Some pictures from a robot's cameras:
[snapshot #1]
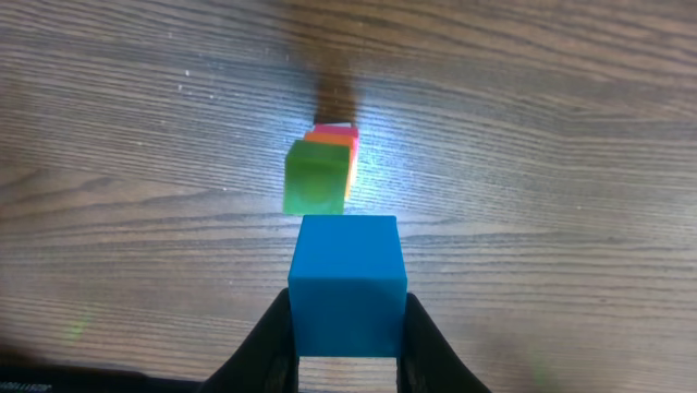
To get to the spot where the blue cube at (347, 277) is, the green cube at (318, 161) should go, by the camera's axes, 0.011 m to the right, 0.032 m down and 0.068 m back.
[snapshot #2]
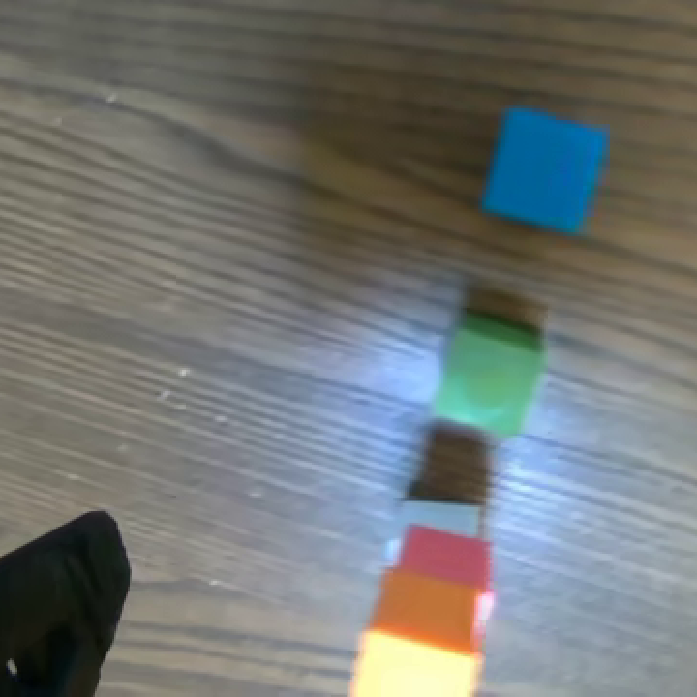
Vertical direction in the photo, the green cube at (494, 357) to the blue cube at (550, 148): up.
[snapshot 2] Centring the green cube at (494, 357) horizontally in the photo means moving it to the left.
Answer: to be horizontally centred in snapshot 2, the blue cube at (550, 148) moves left.
